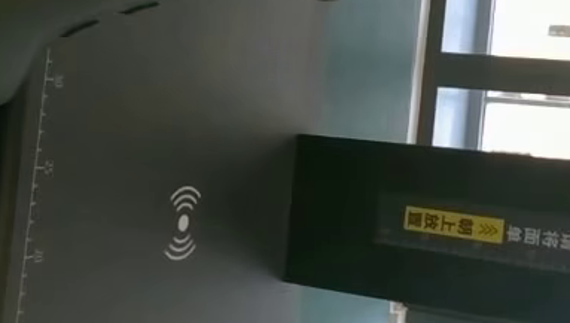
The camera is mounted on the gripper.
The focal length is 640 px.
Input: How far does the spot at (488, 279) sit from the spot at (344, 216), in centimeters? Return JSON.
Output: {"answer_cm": 15.3}
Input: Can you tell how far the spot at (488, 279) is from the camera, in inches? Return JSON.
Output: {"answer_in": 22.0}
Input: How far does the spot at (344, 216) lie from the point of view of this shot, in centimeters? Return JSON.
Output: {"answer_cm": 63.8}
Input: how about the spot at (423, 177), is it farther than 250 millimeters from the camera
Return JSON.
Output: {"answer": true}
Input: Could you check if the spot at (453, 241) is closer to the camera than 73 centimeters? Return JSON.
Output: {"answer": true}
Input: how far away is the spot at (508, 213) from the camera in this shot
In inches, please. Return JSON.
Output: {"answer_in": 21.7}
